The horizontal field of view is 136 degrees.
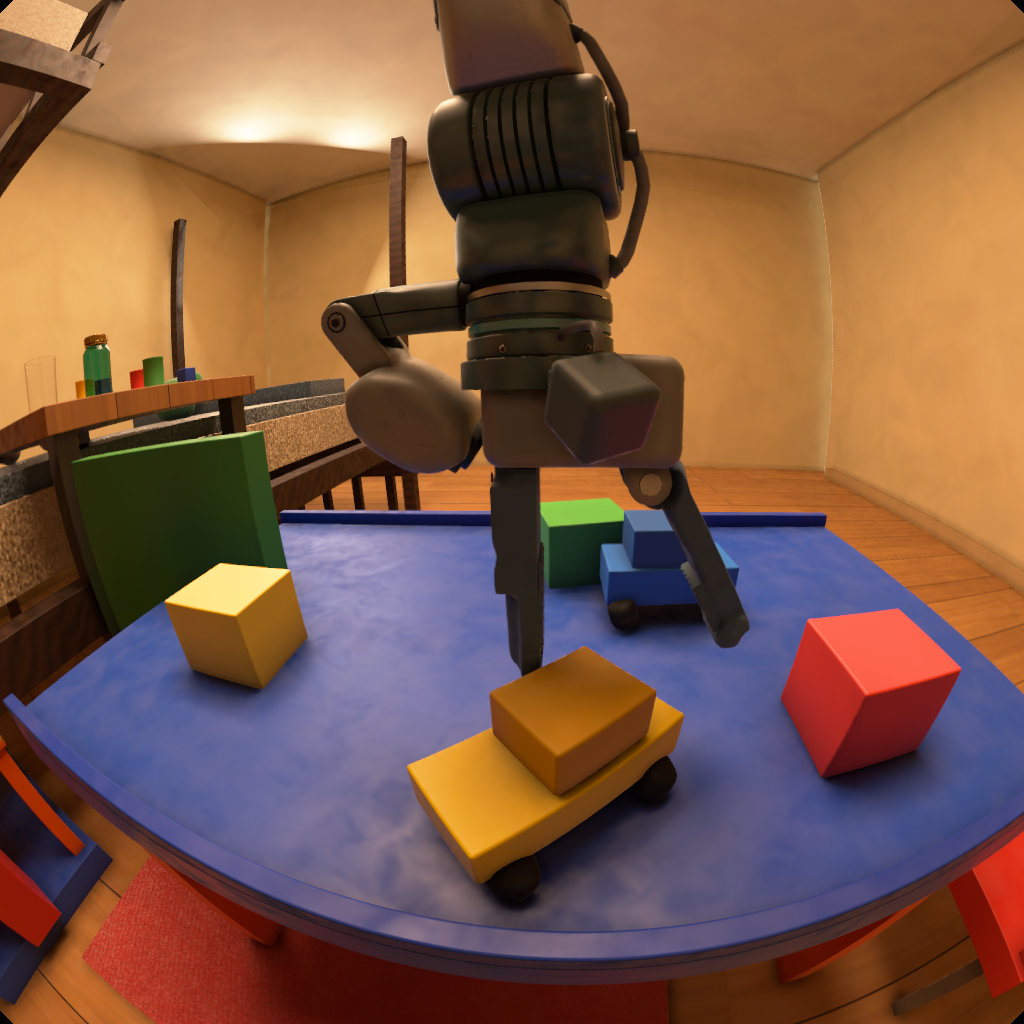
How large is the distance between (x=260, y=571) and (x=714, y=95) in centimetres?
335.8

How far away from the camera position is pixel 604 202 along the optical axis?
14.0 centimetres

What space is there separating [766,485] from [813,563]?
273.5cm

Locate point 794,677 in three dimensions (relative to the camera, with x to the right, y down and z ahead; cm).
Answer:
(19.3, 11.3, 23.5)

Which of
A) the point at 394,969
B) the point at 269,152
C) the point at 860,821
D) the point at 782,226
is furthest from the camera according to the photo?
the point at 782,226

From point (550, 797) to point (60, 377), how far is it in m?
2.95

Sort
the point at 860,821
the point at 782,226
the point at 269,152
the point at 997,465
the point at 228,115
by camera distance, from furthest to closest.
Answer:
the point at 782,226, the point at 269,152, the point at 228,115, the point at 997,465, the point at 860,821

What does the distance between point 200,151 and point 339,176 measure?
52.21 inches

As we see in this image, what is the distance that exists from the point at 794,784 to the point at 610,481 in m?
2.82

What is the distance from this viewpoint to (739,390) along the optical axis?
3.09m

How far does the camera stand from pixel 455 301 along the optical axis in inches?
6.49

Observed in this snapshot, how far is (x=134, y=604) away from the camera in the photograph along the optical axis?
475 mm

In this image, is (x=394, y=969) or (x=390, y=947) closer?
(x=390, y=947)

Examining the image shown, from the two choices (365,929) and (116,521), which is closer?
(365,929)

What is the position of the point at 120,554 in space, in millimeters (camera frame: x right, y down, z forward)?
(-577, 63, 447)

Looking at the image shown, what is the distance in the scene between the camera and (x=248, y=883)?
11.7 centimetres

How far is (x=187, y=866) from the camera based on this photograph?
13.3 centimetres

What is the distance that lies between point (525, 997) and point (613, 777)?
0.55 m

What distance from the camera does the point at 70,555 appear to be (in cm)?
51.7

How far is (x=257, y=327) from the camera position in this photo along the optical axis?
318.3cm

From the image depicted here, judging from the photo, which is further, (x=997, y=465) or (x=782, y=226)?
(x=782, y=226)

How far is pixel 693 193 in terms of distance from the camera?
260.9cm

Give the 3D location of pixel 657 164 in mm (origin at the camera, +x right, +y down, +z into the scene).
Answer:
(1183, -2826, 2563)
